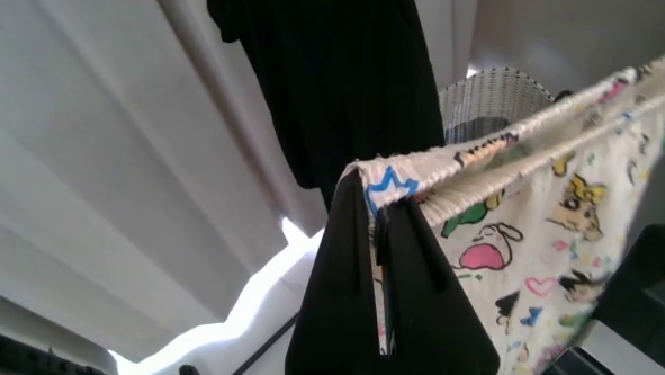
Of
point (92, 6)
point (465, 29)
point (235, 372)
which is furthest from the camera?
point (465, 29)

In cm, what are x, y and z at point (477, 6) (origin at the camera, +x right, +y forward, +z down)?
(58.6, 145.7, -73.2)

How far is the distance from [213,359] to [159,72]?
31.17 inches

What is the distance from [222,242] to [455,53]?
3.464 feet

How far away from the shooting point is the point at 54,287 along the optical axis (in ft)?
2.539

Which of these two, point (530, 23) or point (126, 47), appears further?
point (530, 23)

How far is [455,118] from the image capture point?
1034 mm

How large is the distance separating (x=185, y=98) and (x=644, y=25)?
136.6 cm

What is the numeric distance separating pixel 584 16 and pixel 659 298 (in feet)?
3.637

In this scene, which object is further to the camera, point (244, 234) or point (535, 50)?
point (535, 50)

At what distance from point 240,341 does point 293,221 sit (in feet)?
1.291

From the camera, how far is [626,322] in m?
0.475

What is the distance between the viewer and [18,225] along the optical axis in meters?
0.656

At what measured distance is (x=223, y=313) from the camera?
1.085m

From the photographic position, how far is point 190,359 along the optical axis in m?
1.043

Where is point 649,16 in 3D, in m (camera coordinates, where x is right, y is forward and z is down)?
(0.969, 1.092, -0.523)

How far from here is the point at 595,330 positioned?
0.470 m

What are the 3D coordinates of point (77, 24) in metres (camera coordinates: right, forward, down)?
(-0.396, 0.563, -0.253)

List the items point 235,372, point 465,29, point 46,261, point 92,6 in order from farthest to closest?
point 465,29, point 235,372, point 46,261, point 92,6

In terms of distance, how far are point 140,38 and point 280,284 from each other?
78.6 cm

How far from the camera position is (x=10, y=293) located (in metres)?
0.727

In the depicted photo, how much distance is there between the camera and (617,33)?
1.175 metres
